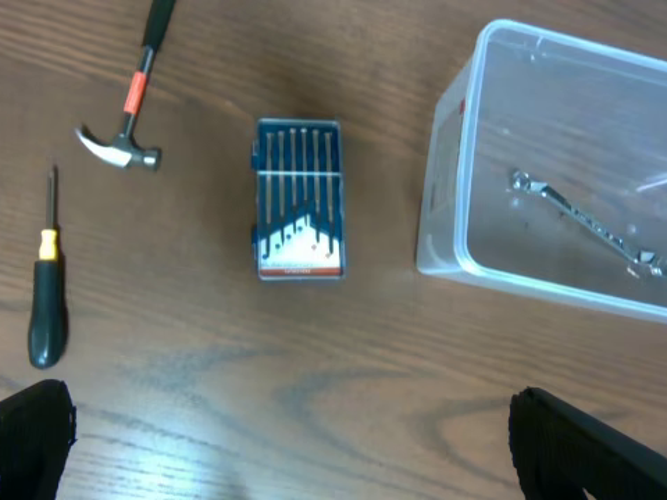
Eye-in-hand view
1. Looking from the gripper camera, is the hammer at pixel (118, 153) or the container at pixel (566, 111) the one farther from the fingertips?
the container
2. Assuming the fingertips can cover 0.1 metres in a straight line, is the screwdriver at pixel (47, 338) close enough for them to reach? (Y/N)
N
